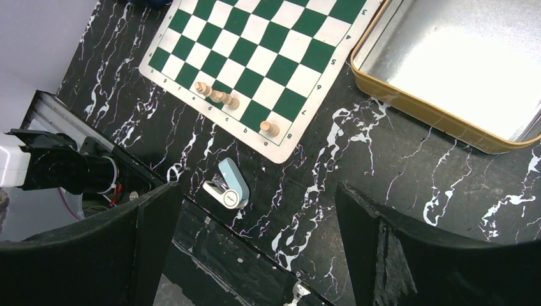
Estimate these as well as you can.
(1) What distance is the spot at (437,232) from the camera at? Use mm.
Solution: 80 millimeters
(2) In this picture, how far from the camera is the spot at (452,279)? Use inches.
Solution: 2 inches
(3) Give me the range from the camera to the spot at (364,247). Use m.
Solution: 0.10 meters
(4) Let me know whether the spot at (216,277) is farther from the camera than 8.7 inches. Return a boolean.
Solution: True
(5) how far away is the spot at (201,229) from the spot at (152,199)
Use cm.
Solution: 32 centimeters
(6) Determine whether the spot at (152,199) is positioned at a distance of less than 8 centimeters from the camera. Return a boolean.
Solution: False
